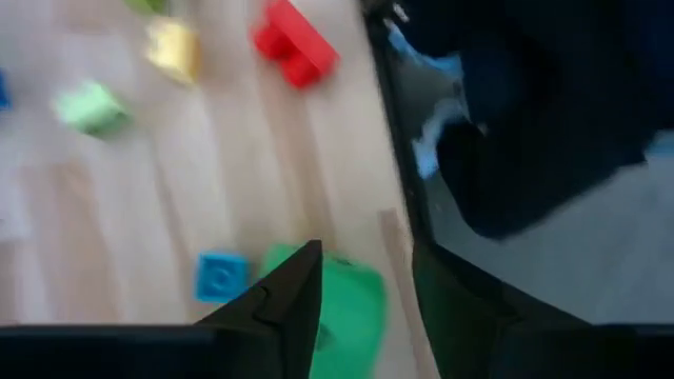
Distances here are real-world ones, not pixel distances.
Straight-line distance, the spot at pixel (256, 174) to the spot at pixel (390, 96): 5.1 inches.
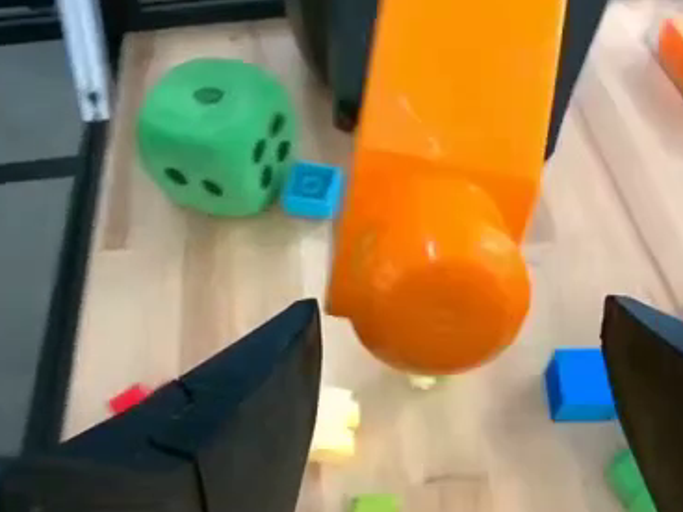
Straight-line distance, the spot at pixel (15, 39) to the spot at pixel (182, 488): 24.1 inches.
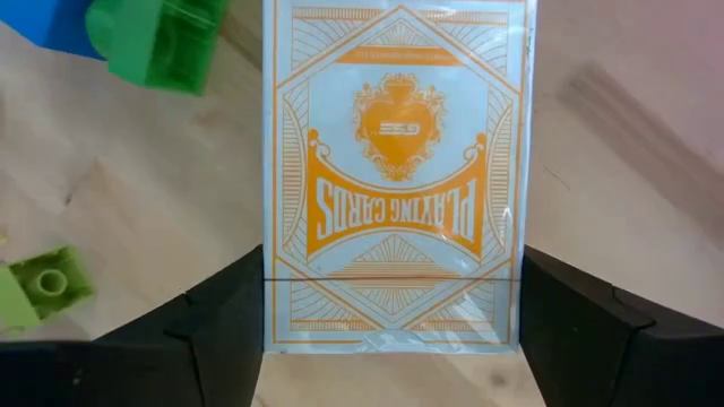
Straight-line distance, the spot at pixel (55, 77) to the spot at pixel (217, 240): 4.4 inches.
